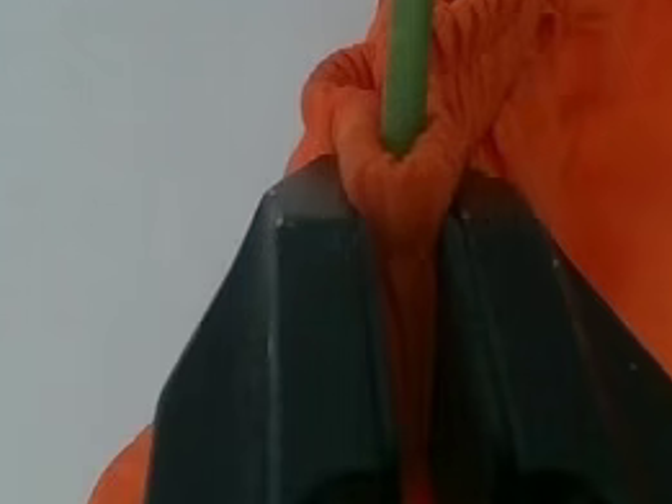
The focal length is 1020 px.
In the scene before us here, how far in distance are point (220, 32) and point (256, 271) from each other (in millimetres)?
212

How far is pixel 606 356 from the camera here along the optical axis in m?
0.071

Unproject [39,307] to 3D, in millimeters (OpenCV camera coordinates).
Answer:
(-81, 15, 279)

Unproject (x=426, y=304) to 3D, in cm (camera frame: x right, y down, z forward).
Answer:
(0.7, 0.4, 8.0)

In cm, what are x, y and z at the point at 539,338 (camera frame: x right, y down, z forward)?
(1.4, 0.6, 7.0)

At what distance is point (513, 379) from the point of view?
0.223 feet

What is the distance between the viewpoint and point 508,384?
6.8 centimetres

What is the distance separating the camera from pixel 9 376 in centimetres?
27.9

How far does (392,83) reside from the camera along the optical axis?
7.8cm

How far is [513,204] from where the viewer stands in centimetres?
7.8

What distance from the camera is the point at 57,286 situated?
10.96 inches

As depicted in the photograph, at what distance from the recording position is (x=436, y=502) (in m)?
0.079

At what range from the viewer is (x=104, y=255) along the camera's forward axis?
0.276m
